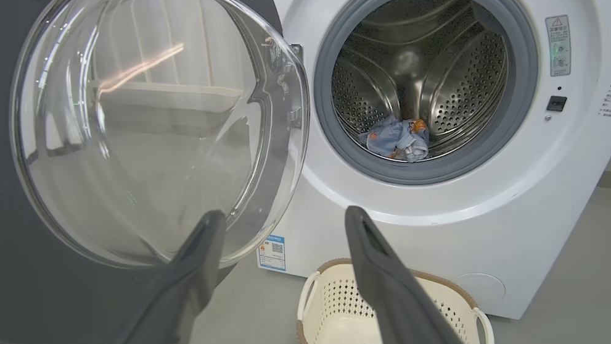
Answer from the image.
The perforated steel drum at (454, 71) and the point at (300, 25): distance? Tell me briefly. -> About 442 mm.
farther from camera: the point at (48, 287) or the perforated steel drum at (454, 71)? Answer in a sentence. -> The perforated steel drum at (454, 71) lies farther out.
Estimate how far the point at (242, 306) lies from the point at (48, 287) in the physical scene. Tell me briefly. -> ~513 mm
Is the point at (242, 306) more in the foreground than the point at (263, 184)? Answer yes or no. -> No
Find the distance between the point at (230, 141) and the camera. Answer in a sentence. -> It's 336 mm away.
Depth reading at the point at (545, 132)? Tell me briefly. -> Close to 442 mm.
